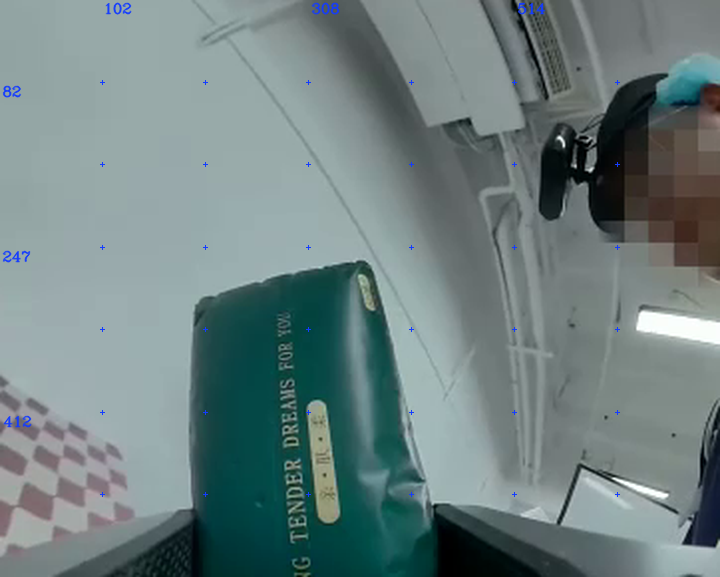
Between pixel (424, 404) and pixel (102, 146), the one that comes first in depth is pixel (102, 146).
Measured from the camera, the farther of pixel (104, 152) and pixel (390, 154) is pixel (390, 154).
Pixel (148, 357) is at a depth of 0.80 m.
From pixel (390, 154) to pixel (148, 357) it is 1.61 m.
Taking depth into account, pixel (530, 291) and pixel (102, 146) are 2.34 m apart.
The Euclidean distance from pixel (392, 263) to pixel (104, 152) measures 1.42 m.
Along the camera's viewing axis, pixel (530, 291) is 1.98 m out.
